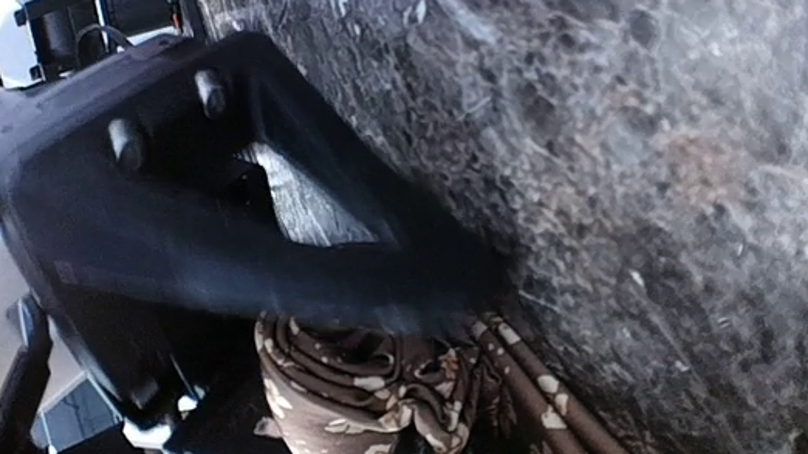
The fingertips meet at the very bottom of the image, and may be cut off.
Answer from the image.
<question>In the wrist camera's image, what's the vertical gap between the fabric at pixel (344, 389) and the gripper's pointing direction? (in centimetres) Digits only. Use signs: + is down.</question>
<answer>-1.2</answer>
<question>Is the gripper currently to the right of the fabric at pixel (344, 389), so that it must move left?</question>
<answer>Yep</answer>
